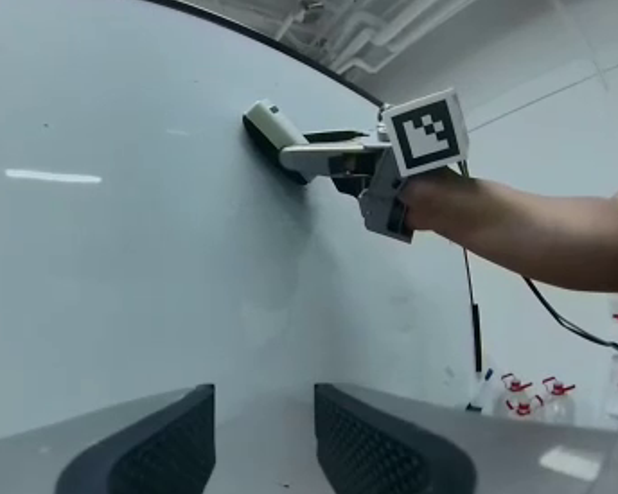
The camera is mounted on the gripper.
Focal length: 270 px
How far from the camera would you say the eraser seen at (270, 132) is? about 30.1cm
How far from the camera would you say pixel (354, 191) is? about 33.6cm
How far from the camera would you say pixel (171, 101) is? about 24.9cm
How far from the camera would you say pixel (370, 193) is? about 28.6cm
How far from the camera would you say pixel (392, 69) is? about 227.4cm
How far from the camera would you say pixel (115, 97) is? about 20.5cm
